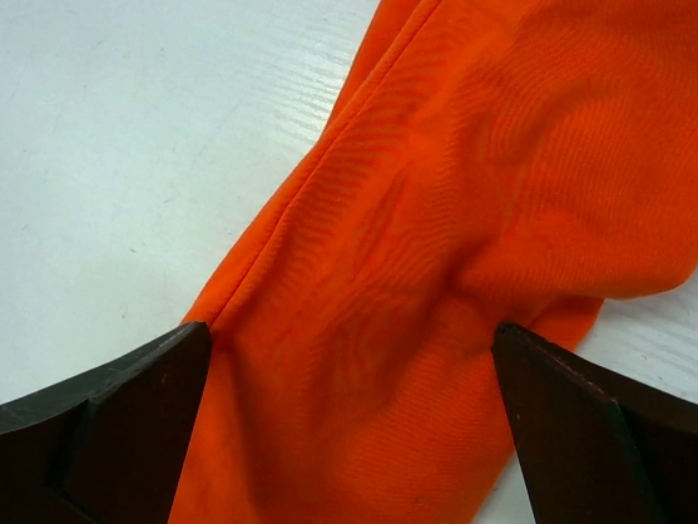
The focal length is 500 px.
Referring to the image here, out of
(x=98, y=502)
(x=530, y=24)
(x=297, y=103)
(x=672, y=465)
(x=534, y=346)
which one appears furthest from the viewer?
(x=297, y=103)

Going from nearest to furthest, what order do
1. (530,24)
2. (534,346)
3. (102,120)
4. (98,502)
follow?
(98,502) → (534,346) → (530,24) → (102,120)

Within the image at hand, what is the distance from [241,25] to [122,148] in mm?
72

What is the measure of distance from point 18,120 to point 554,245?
0.240 meters

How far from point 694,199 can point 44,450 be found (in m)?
0.160

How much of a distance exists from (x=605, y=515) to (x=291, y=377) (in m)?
0.092

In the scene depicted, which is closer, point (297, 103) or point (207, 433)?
point (207, 433)

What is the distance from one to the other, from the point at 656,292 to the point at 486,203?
5.4 cm

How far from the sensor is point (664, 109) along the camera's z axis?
0.138m

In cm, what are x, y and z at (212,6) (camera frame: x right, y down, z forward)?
(-5.6, -10.5, 20.2)

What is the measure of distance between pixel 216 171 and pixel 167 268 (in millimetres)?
44

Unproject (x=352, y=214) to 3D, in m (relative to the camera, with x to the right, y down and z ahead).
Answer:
(0.001, -0.014, 0.149)

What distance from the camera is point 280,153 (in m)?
0.186

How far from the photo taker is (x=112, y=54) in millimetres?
216

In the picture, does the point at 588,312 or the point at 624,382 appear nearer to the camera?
the point at 624,382

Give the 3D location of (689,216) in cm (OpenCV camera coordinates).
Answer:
(9.3, -1.3, 13.4)

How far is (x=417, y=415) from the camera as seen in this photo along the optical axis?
0.148 m

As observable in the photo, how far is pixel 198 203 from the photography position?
7.67 inches

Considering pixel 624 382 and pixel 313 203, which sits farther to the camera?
pixel 313 203

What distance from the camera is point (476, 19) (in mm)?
147

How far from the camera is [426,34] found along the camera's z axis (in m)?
0.150

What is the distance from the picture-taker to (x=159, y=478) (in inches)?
4.41

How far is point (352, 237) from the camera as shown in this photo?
147 millimetres
